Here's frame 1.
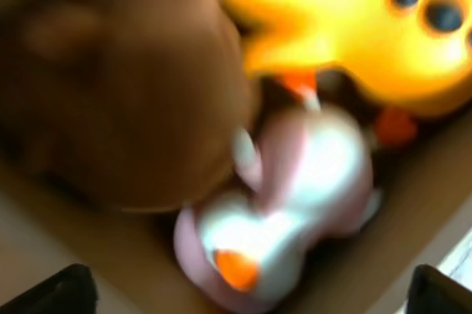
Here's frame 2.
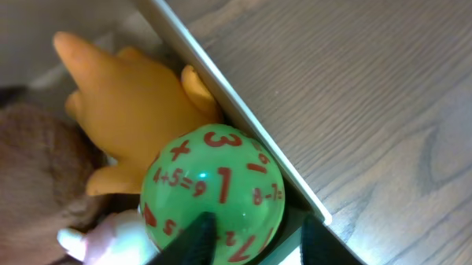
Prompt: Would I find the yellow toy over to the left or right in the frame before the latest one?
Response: right

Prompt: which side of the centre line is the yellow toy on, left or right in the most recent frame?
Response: left

